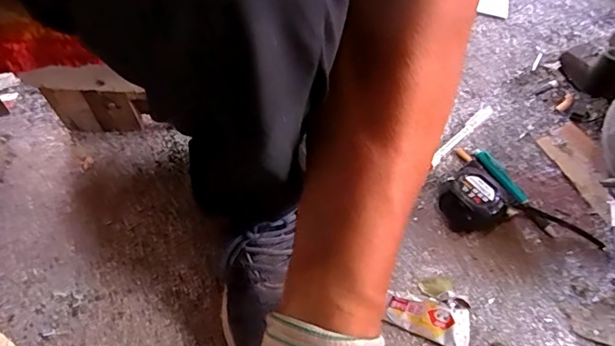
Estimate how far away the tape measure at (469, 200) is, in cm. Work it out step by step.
Edge pixels: (455, 172), (493, 226)
Physical span: about 7.4 cm
Span in the image = sqrt((493 - 455)^2 + (226 - 172)^2) = 66 px
Focal length: about 470 px
Depth = focal length * physical span / span in the image = 470 * 7.4 / 66 = 52.7 cm
